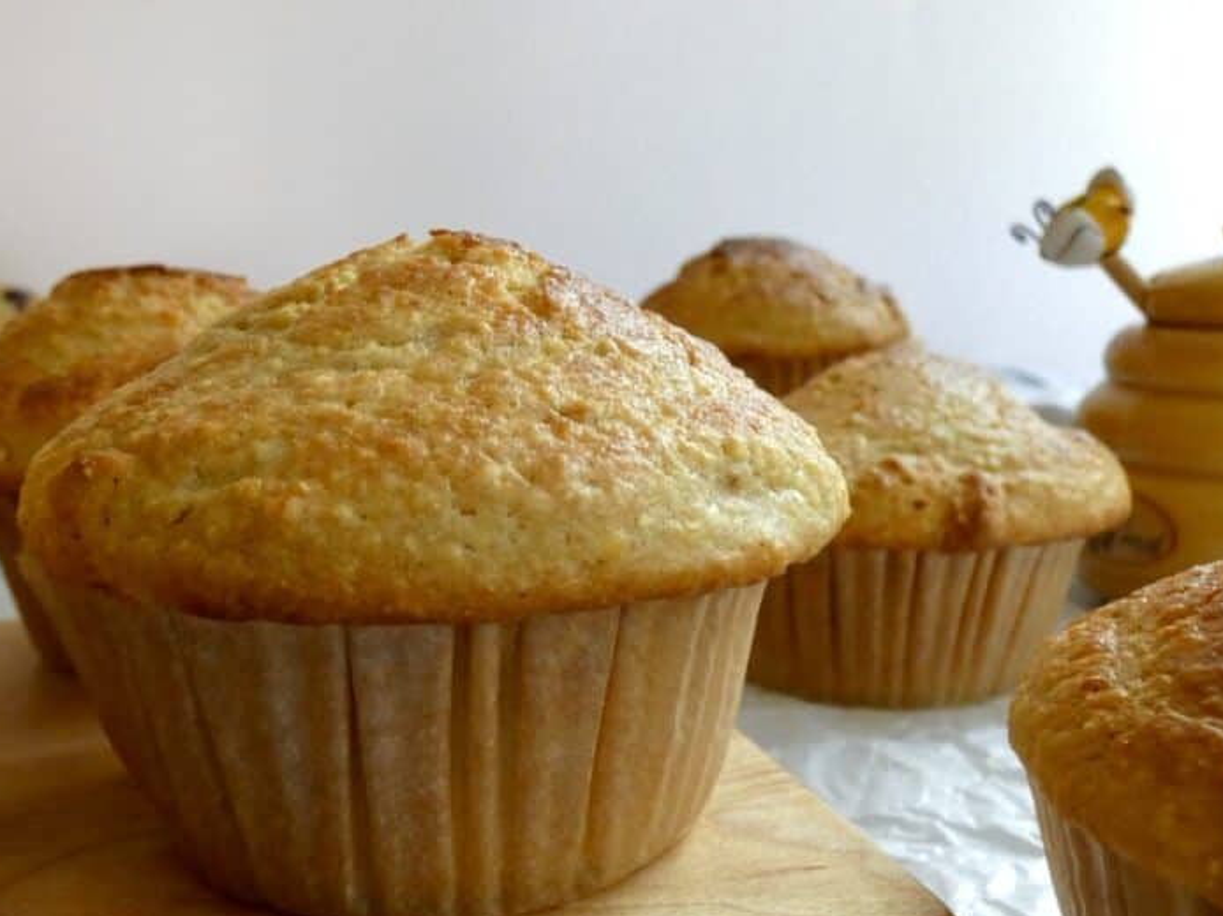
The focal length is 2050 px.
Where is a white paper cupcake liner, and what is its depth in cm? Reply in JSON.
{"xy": [416, 749], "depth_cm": 19.9}
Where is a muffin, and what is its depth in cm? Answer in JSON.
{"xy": [427, 580], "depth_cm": 18.5}
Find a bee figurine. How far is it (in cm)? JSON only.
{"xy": [1088, 231], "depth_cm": 33.3}
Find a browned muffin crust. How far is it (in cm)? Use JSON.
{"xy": [432, 457], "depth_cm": 18.9}
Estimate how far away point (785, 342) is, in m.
0.392
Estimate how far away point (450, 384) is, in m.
0.197
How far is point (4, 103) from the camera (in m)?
0.475
